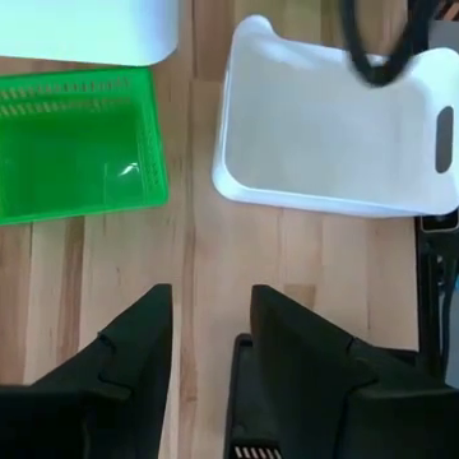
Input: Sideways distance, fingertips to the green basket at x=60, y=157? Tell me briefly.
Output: Around 11.9 centimeters to the left.
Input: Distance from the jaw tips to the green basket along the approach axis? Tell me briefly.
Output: Something like 27.2 centimeters.
